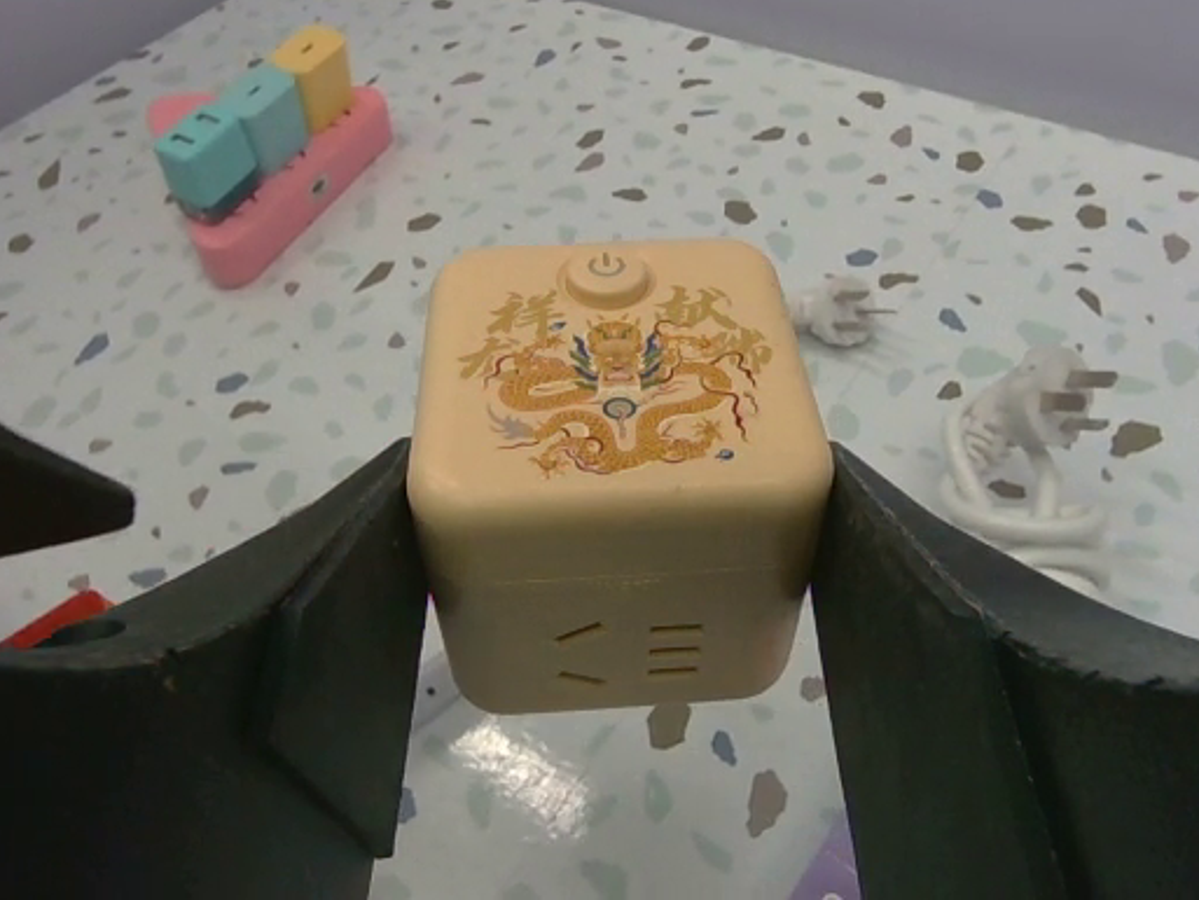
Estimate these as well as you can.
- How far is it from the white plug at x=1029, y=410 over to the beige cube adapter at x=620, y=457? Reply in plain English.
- It comes to 9.4 inches.
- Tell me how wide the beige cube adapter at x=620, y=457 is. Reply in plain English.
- I'd estimate 2.1 inches.
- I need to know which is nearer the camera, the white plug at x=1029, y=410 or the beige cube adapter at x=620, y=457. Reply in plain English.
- The closer one is the beige cube adapter.
